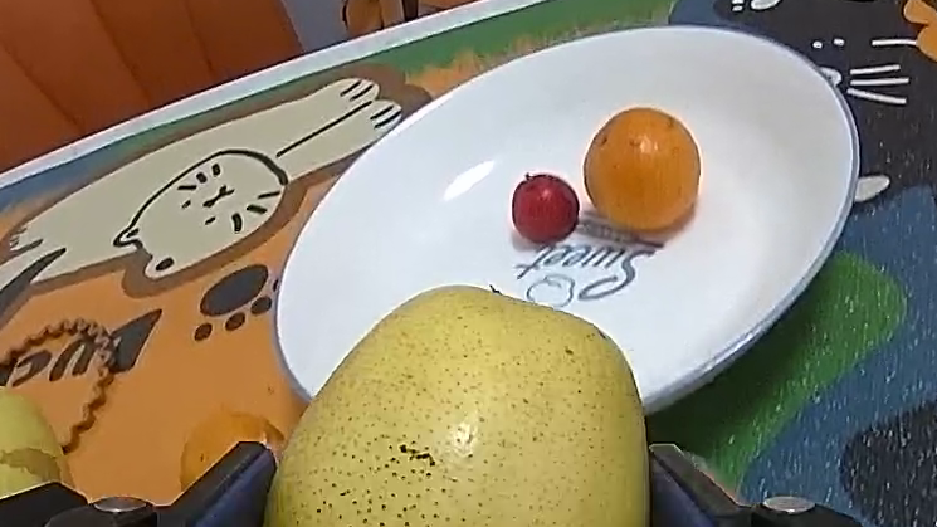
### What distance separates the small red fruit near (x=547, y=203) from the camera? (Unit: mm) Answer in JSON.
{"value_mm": 343}

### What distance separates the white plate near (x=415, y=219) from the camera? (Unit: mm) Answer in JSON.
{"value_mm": 373}

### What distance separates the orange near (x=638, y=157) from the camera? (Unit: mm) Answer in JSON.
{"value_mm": 311}

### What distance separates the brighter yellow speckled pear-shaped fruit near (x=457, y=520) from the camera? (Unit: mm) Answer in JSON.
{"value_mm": 110}

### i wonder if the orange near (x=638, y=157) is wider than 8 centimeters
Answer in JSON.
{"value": false}

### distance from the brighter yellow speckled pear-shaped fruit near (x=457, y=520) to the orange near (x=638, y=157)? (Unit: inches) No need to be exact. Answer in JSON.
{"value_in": 9}

